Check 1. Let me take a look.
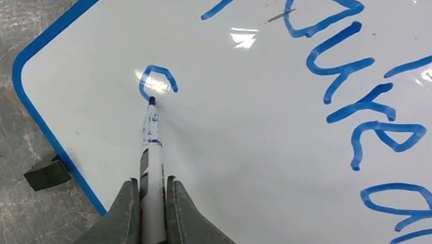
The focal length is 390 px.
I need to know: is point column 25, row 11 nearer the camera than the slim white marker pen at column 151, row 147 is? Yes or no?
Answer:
no
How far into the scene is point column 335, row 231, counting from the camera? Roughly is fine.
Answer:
around 19 centimetres
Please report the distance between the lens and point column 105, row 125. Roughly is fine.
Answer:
around 20 centimetres
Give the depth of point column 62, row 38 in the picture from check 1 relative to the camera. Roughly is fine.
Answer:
around 18 centimetres
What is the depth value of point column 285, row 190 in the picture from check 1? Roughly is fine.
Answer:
around 19 centimetres
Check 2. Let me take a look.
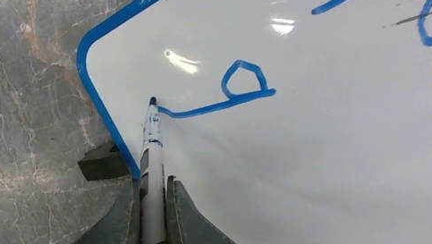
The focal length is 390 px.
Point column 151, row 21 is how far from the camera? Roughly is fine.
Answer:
around 17 centimetres
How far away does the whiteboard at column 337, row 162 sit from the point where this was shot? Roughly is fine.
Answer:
around 17 centimetres
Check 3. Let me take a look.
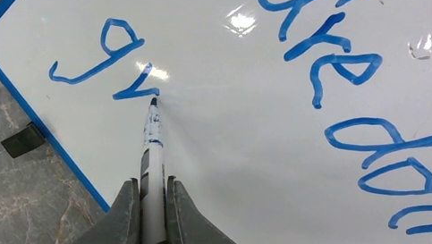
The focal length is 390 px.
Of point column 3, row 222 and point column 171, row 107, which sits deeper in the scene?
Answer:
point column 3, row 222
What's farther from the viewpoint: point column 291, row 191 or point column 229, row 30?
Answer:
point column 291, row 191
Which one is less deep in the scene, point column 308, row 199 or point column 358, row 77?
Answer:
point column 358, row 77
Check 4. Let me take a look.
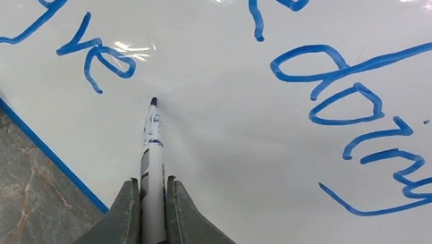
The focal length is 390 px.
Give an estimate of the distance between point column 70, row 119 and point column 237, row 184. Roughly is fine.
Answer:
around 10 centimetres
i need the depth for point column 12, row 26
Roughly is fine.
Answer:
around 18 centimetres
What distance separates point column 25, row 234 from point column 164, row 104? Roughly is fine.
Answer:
around 14 centimetres
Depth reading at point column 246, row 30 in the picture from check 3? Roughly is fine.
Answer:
around 16 centimetres
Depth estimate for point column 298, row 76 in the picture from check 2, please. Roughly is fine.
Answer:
around 16 centimetres
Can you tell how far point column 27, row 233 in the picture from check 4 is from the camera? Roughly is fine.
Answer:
around 24 centimetres
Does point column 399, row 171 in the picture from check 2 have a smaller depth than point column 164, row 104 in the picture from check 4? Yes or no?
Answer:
yes
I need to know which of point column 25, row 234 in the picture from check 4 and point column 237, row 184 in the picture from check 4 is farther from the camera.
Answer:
point column 25, row 234 in the picture from check 4
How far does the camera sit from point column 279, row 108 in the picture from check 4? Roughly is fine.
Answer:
around 18 centimetres
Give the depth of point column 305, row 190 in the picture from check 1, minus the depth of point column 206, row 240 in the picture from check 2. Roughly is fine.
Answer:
10 centimetres
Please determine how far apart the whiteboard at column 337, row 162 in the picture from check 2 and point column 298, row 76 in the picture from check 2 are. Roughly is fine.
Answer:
around 4 centimetres
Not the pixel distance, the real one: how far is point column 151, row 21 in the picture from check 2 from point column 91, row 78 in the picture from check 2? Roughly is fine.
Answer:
around 5 centimetres
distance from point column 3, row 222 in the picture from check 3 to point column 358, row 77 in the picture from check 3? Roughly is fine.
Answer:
around 22 centimetres
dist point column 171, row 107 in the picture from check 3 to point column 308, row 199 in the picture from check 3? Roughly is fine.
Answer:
around 8 centimetres
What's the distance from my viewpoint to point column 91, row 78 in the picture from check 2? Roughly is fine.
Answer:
around 19 centimetres
